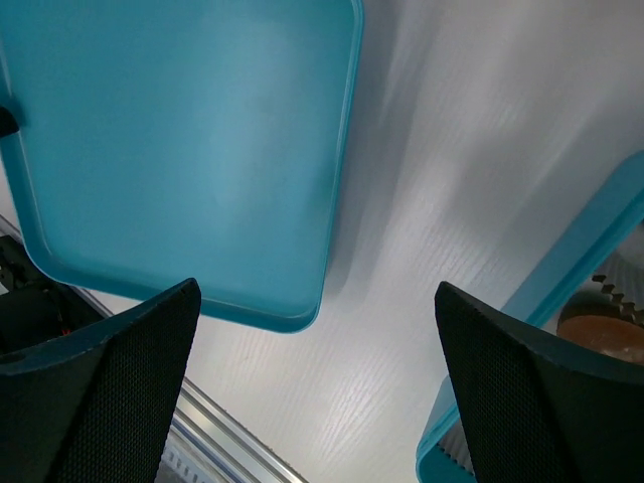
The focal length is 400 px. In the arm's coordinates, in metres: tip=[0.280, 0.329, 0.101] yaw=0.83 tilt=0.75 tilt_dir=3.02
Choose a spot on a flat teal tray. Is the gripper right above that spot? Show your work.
Flat teal tray: at (191, 141)
Going straight down, the gripper lands at: (391, 236)
Gap right in the picture ~ -0.095 m
Gap up in the picture ~ 0.051 m
Picture right, in the arm's axes = (cos(yaw), sin(yaw)) = (cos(0.83), sin(0.83)) = (0.675, 0.738)
Picture up, in the arm's axes = (-sin(yaw), cos(yaw)) = (-0.738, 0.675)
Move = gap right * picture right + gap up * picture up = -0.095 * (0.675, 0.738) + 0.051 * (-0.738, 0.675) = (-0.102, -0.036) m
Goal = tip + move = (0.280, 0.329) + (-0.102, -0.036) = (0.178, 0.293) m
Length of the move = sqrt((-0.102)**2 + (-0.036)**2) = 0.108 m
Lined up (within 0.02 m)? 0.108 >= 0.02, so no
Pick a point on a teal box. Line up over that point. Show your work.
Teal box: at (594, 231)
Going straight down, the gripper lands at: (391, 236)
Gap right in the picture ~ 0.089 m
Gap up in the picture ~ 0.024 m
Picture right, in the arm's axes = (cos(yaw), sin(yaw)) = (cos(0.83), sin(0.83)) = (0.675, 0.738)
Picture up, in the arm's axes = (-sin(yaw), cos(yaw)) = (-0.738, 0.675)
Move = gap right * picture right + gap up * picture up = 0.089 * (0.675, 0.738) + 0.024 * (-0.738, 0.675) = (0.042, 0.082) m
Goal = tip + move = (0.280, 0.329) + (0.042, 0.082) = (0.322, 0.411) m
Length of the move = sqrt(0.042**2 + 0.082**2) = 0.092 m
Lined up already (within 0.02 m)? 0.092 >= 0.02, so no
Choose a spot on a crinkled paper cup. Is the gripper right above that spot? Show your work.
Crinkled paper cup: at (616, 292)
Going straight down, the gripper lands at: (391, 236)
Gap right in the picture ~ 0.101 m
Gap up in the picture ~ -0.001 m
Picture right, in the arm's axes = (cos(yaw), sin(yaw)) = (cos(0.83), sin(0.83)) = (0.675, 0.738)
Picture up, in the arm's axes = (-sin(yaw), cos(yaw)) = (-0.738, 0.675)
Move = gap right * picture right + gap up * picture up = 0.101 * (0.675, 0.738) + (-0.001) * (-0.738, 0.675) = (0.069, 0.074) m
Goal = tip + move = (0.280, 0.329) + (0.069, 0.074) = (0.349, 0.403) m
Length of the move = sqrt(0.069**2 + 0.074**2) = 0.101 m
Lined up (within 0.02 m)? 0.101 >= 0.02, so no
